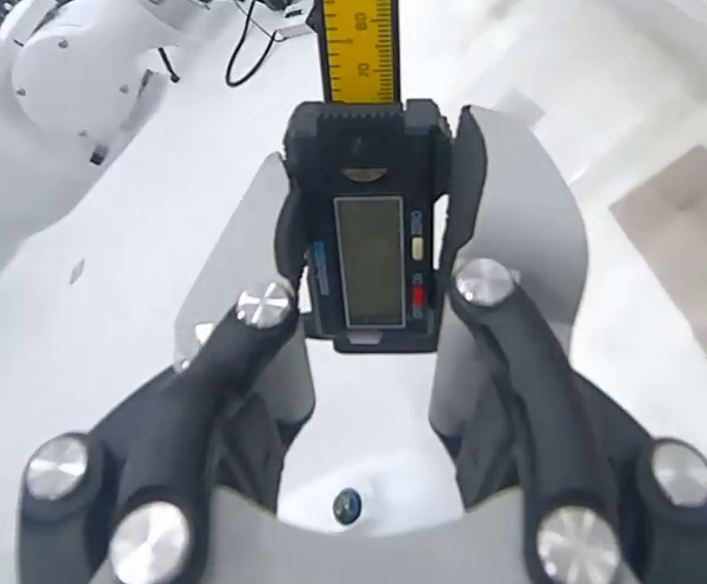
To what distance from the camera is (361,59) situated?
10.3 cm

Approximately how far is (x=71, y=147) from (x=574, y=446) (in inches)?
16.55

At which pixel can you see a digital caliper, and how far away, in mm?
(374,266), 127 mm

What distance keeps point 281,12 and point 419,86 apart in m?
2.556

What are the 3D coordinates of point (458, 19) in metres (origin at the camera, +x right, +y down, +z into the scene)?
(0.093, -0.237, 0.460)

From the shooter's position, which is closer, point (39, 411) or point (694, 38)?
point (694, 38)

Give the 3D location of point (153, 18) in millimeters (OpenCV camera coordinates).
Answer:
(-134, -179, 349)

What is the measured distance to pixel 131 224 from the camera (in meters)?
2.865

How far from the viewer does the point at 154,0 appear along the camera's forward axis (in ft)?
1.119

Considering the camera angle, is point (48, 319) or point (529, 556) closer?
point (529, 556)

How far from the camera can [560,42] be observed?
0.262 meters

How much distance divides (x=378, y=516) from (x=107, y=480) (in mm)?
801

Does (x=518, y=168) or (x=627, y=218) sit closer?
(x=518, y=168)

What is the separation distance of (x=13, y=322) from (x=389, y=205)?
4029 mm

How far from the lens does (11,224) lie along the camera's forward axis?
1.452ft

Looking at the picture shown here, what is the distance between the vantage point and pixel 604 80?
0.282 meters

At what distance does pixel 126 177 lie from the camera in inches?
126.41

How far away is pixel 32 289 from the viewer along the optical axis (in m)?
3.584
